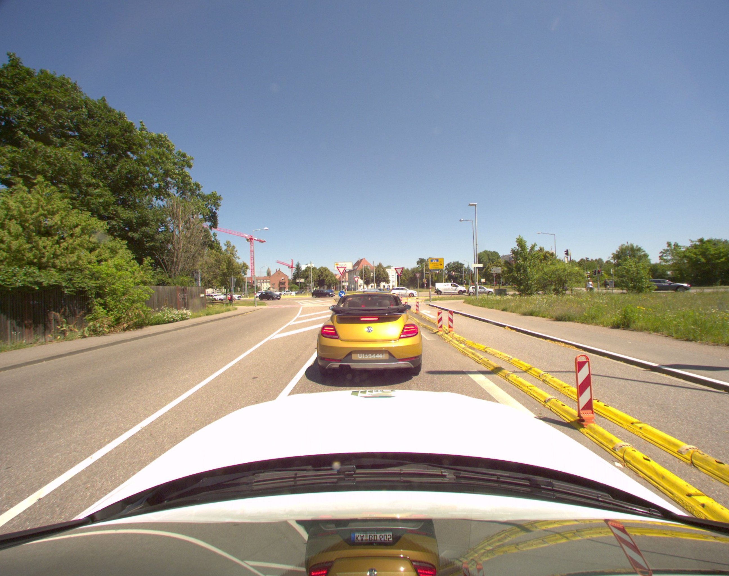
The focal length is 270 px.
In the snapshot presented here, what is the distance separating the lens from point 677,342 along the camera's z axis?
6.14m

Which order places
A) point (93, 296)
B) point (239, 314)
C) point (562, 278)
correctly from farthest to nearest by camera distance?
1. point (562, 278)
2. point (239, 314)
3. point (93, 296)

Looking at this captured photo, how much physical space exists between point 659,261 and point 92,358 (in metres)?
77.7

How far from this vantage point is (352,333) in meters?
4.29

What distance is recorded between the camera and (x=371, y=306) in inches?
224

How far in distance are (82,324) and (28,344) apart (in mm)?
2367

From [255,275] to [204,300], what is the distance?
10.2 metres

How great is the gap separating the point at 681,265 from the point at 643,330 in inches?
2485

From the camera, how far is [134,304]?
1261 cm

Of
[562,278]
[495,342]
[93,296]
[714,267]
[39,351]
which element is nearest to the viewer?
[495,342]

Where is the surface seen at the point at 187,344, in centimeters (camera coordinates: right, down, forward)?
(-583, 182, 872)

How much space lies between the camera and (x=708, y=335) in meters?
6.14

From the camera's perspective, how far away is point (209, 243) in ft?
84.1

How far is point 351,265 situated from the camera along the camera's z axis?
1085 inches

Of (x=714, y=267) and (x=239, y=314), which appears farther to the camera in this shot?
(x=714, y=267)

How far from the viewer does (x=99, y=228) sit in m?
13.5

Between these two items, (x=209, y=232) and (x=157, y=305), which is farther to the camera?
(x=209, y=232)

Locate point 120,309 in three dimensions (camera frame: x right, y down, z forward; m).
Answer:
(-10.78, 0.97, 11.81)

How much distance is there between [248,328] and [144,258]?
1176cm

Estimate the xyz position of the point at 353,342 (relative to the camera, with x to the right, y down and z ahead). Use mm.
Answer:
(-243, 851, 4227)

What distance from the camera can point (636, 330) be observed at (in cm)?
764

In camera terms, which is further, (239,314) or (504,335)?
(239,314)

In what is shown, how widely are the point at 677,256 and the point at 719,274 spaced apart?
22.2 ft
